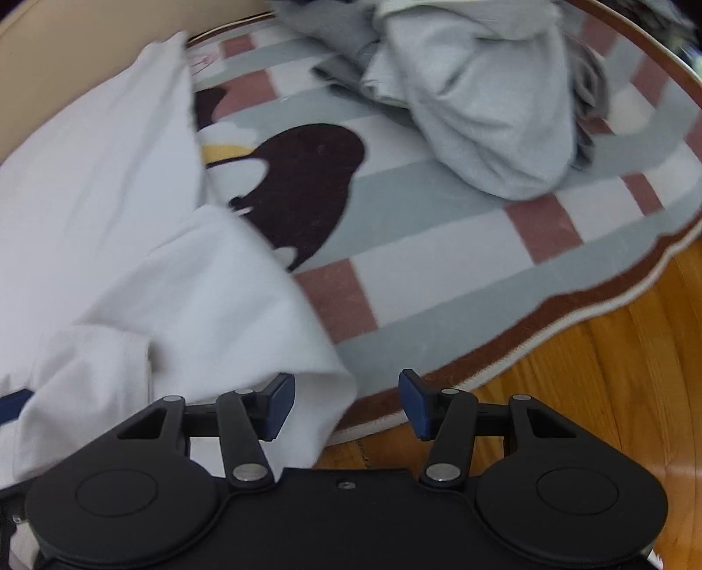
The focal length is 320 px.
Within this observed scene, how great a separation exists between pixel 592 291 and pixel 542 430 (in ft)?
0.701

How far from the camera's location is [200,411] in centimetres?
8.5

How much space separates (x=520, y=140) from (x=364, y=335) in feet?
0.586

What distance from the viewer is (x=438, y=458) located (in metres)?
0.059

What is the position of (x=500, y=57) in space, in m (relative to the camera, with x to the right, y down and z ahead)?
(0.115, -0.173, 0.162)

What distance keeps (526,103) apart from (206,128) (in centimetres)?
28.1

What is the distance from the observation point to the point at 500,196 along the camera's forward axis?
228 millimetres

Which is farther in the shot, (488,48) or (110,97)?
(110,97)

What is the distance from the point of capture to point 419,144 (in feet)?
0.823

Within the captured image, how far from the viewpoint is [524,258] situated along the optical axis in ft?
0.718

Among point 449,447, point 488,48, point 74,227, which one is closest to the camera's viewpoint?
point 449,447

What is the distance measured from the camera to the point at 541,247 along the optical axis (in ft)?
0.726

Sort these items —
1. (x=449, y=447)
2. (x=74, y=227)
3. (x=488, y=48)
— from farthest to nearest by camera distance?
(x=74, y=227)
(x=488, y=48)
(x=449, y=447)

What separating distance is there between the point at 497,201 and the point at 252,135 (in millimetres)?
220

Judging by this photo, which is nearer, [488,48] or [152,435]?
[152,435]

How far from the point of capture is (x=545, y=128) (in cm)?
18.9

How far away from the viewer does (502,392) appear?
191 millimetres

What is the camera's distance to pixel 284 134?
256 mm

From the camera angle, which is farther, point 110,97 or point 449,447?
point 110,97

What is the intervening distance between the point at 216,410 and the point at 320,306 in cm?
13.2

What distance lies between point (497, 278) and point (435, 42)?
0.575 ft

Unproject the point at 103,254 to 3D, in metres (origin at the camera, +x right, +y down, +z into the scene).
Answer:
(-0.208, -0.037, 0.225)

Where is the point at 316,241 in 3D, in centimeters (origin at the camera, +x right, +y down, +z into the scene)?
(-1.7, -3.9, 22.4)
